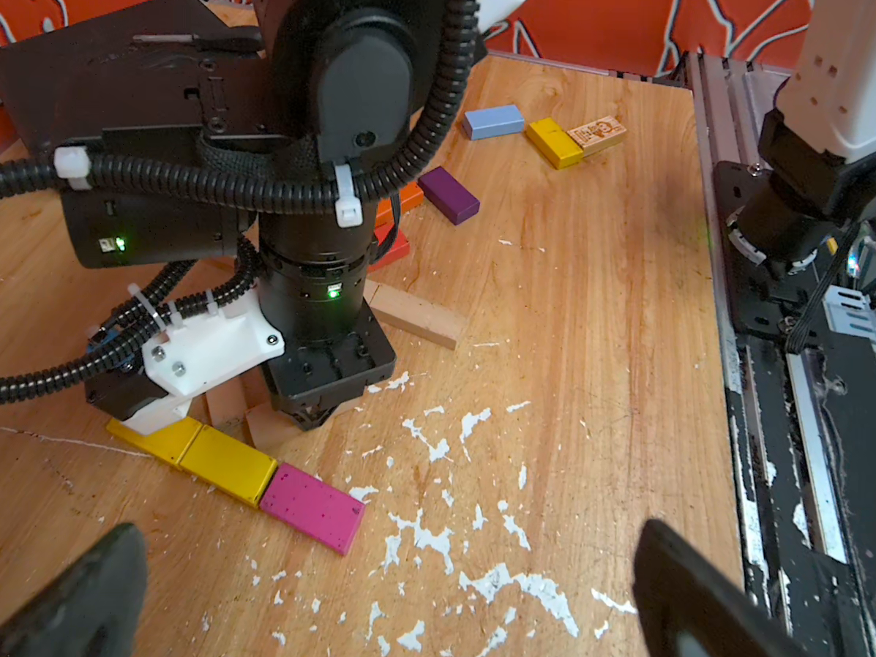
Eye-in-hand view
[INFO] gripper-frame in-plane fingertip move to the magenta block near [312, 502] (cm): left 5 / down 18
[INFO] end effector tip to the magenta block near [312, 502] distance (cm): 24
